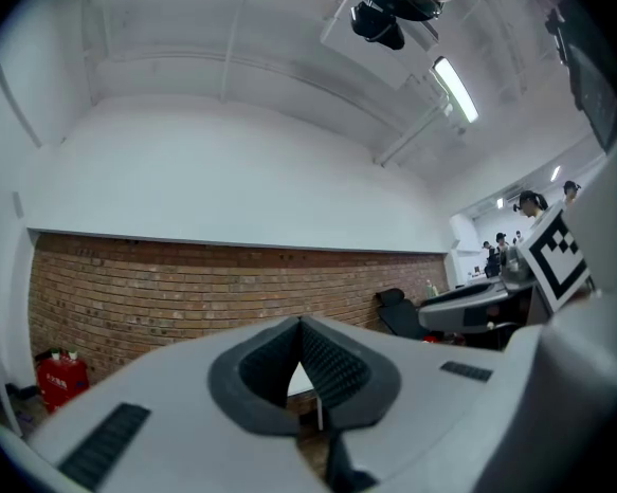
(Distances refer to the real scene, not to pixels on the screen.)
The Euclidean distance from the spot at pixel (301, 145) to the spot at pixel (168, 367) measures six feet.
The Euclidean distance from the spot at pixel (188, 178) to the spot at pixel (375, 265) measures six feet.
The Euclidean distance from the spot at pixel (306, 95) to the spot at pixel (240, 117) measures three feet.
